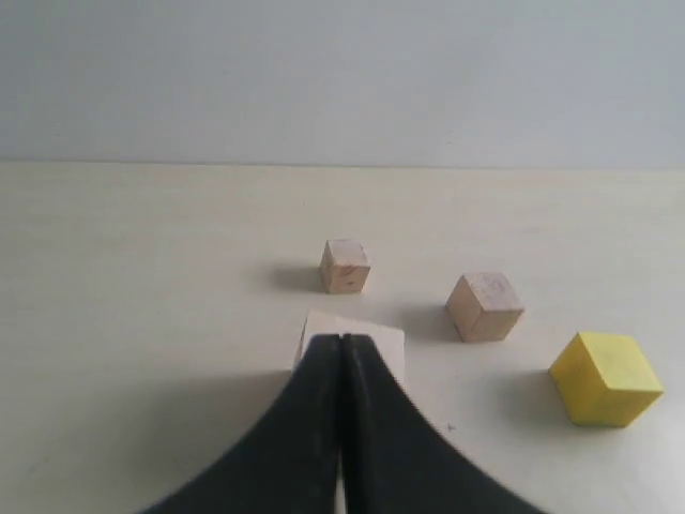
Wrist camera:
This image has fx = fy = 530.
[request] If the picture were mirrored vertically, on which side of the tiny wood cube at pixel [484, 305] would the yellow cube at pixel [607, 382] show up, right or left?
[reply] right
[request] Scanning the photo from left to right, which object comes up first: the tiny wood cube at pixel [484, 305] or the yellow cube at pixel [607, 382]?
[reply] the tiny wood cube
